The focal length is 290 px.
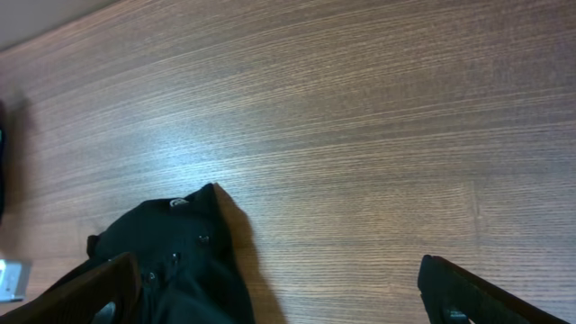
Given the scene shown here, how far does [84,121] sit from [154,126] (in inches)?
4.89

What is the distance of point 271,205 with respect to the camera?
310 millimetres

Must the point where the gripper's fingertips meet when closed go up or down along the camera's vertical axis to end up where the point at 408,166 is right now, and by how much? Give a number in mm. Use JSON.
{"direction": "up", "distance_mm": 30}

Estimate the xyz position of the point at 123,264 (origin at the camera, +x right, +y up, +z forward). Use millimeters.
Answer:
(-47, -30, 85)

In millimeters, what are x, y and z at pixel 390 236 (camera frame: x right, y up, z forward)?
(98, -70, 271)

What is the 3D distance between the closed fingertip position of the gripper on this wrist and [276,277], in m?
0.23

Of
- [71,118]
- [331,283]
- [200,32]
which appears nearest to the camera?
[331,283]

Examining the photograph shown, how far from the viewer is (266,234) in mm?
311

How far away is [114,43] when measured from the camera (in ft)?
1.26

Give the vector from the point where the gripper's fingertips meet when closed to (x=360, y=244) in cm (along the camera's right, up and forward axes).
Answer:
(7.2, -4.5, 18.5)

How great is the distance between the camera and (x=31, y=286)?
0.43m

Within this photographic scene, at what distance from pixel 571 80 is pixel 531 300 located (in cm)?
17.9

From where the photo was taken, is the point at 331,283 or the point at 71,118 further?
the point at 71,118

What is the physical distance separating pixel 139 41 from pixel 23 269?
386 mm

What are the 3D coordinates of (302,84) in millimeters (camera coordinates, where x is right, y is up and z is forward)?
(18, 79, 301)

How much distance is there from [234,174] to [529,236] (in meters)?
0.28

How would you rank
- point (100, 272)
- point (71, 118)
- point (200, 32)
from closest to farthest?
point (100, 272), point (200, 32), point (71, 118)

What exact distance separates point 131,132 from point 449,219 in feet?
1.22

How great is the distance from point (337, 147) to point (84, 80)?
0.36 meters

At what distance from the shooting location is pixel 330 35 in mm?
292

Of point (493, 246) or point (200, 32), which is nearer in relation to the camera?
point (493, 246)

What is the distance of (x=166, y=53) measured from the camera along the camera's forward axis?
0.36 meters

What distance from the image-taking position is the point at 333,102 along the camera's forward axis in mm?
290

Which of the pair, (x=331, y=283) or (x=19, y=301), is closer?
(x=331, y=283)

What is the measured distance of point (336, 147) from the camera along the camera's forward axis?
289 mm

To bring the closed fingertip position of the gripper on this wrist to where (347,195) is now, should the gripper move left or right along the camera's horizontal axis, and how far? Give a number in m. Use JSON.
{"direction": "right", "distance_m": 0.061}

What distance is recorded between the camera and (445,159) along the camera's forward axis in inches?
10.15
